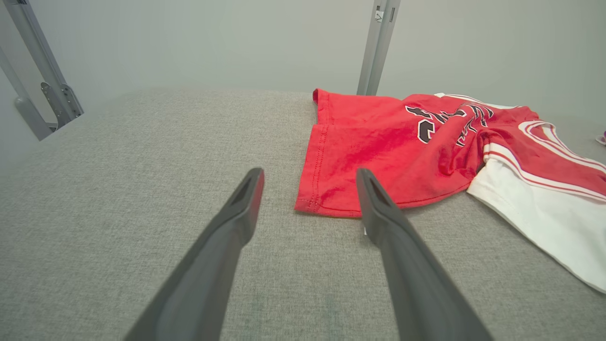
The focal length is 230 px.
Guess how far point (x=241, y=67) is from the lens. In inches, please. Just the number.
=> 24.3
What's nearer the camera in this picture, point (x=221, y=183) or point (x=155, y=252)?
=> point (x=155, y=252)
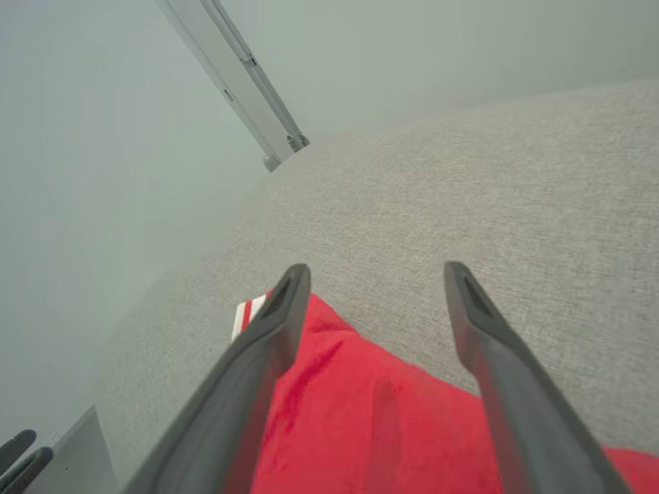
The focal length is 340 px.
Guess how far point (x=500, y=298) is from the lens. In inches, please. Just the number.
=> 7.5
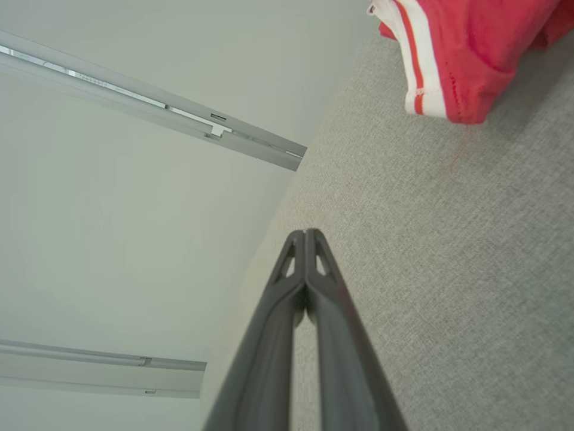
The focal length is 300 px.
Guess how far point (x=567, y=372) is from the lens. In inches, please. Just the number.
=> 4.0
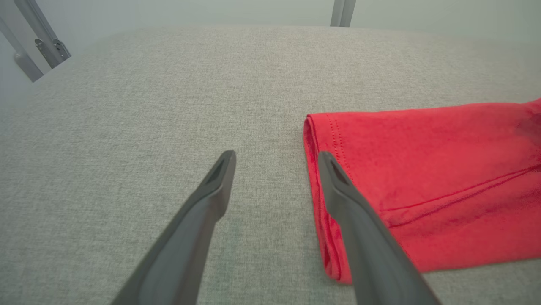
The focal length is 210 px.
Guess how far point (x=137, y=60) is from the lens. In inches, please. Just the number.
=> 10.2
